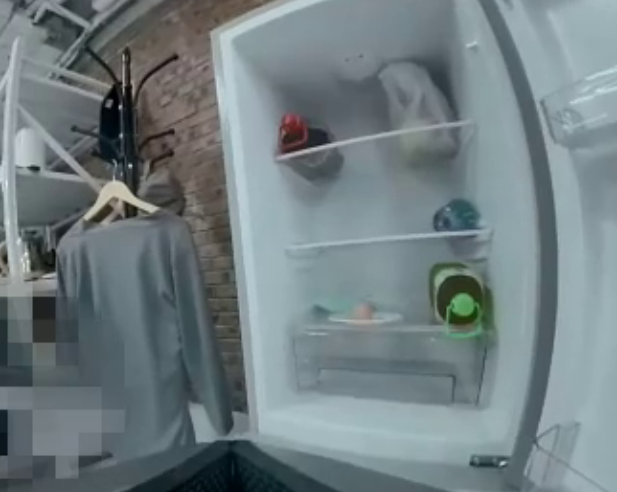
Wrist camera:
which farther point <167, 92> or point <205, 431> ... point <167, 92>
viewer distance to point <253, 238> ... 0.516 metres
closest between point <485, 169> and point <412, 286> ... point <485, 169>
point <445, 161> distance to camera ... 0.783 metres
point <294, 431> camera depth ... 0.472 metres
